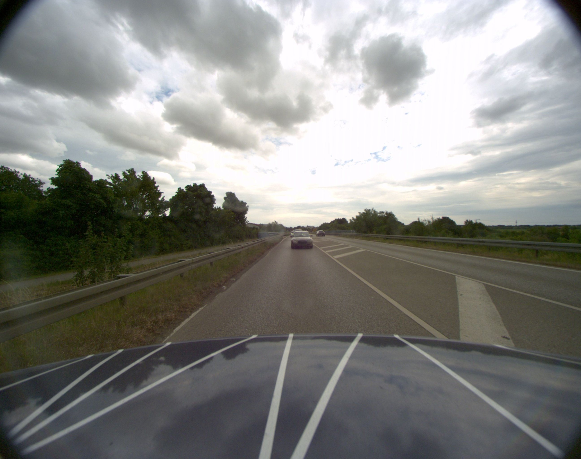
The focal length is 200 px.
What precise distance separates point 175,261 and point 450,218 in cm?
9433

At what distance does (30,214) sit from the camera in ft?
39.5

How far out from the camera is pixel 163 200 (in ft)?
73.3

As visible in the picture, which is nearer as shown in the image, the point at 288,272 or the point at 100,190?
the point at 288,272

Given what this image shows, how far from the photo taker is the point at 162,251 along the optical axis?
732 inches

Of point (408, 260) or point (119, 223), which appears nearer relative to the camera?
point (408, 260)

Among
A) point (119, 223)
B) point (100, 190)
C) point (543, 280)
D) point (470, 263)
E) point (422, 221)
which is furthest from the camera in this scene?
point (422, 221)

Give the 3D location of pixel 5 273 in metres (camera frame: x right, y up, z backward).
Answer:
(-14.93, -2.18, -10.66)

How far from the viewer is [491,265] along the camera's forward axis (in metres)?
8.07

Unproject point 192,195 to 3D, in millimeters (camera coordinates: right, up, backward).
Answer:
(-10648, 3907, -21956)

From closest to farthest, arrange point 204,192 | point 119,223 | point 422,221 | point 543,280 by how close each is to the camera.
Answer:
point 543,280, point 119,223, point 422,221, point 204,192

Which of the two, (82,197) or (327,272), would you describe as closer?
(327,272)

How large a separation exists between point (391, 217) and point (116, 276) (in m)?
37.2

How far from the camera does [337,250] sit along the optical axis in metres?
15.5

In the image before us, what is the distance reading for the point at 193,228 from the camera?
22.3 meters

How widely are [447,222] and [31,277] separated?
98.7 m

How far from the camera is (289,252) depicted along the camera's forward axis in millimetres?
14493

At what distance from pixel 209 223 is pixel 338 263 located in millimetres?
19560

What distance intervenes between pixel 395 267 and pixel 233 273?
6298 millimetres

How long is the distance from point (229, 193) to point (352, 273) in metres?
27.5

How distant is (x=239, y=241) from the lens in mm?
28616

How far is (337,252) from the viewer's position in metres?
13.8

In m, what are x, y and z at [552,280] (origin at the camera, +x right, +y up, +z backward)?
(7.36, -1.36, -5.76)
